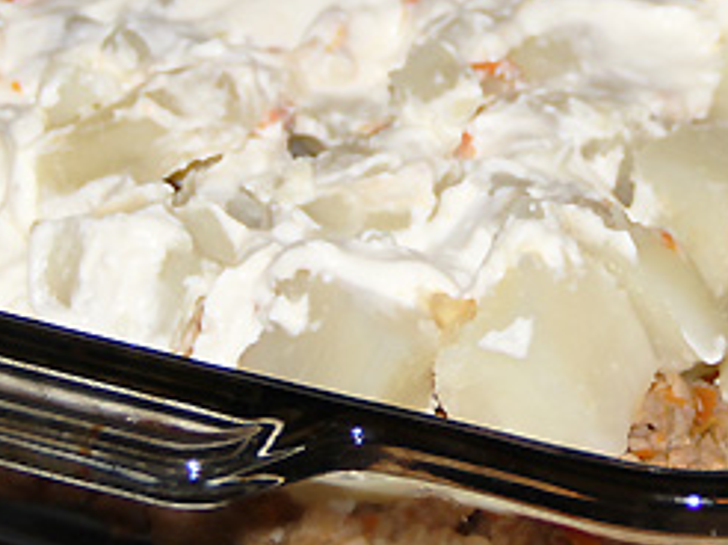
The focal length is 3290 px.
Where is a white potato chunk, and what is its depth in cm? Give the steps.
Pixel: (551, 359)
Edge pixels: (439, 356), (655, 359)
Size in pixels = sqrt((655 - 439)**2 + (359 - 356)**2) = 216 px
Actual size ~ 3.6 cm
Depth = focal length * actual size / size in pixels = 3290 * 3.6 / 216 = 54.8 cm
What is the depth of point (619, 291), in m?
0.556
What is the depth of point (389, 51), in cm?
63.4
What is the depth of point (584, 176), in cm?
58.7
